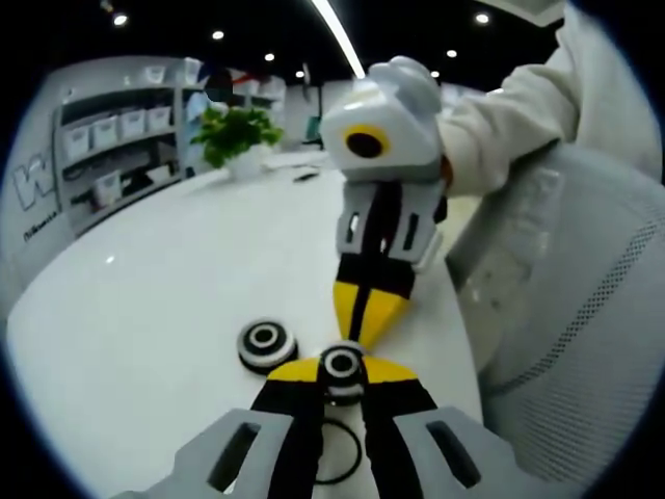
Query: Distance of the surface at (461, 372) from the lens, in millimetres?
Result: 124
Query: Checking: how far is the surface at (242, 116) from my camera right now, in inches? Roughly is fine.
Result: 24
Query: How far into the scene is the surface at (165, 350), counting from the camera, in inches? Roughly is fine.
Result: 5
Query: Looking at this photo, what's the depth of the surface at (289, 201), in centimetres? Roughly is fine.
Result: 47
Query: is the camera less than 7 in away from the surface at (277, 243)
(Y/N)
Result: N
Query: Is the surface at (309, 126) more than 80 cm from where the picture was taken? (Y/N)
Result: Y
